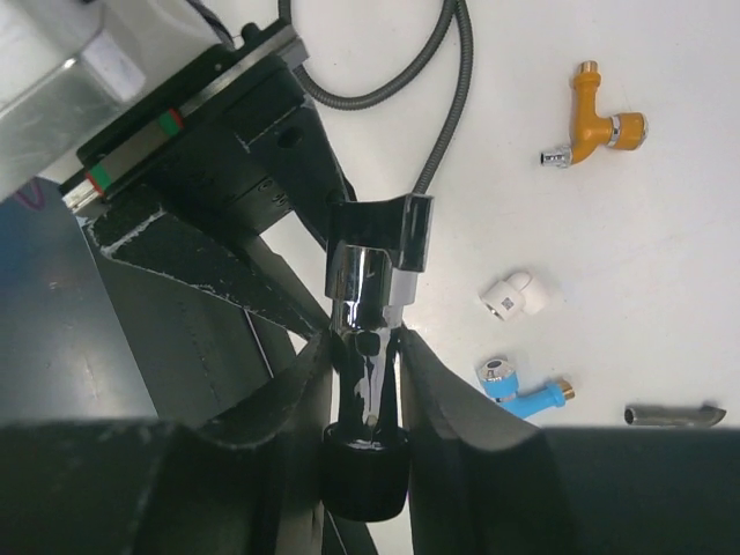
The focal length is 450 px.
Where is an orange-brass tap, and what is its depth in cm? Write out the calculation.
Position in the image: (622, 132)
Opposite edges: (574, 115), (641, 144)
Apparent size = sqrt((641 - 574)^2 + (144 - 115)^2) = 73 px
True size ≈ 7.4 cm
Depth = focal length * true size / apparent size = 450 * 7.4 / 73 = 45.6 cm
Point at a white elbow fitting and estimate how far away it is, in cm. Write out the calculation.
Position in the image: (523, 294)
Opposite edges: (491, 311), (541, 284)
Apparent size = sqrt((541 - 491)^2 + (311 - 284)^2) = 57 px
True size ≈ 5.9 cm
Depth = focal length * true size / apparent size = 450 * 5.9 / 57 = 46.6 cm
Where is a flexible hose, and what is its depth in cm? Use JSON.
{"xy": [353, 103], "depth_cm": 47.9}
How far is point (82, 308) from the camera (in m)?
0.488
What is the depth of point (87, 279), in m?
0.487
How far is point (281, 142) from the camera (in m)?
0.124
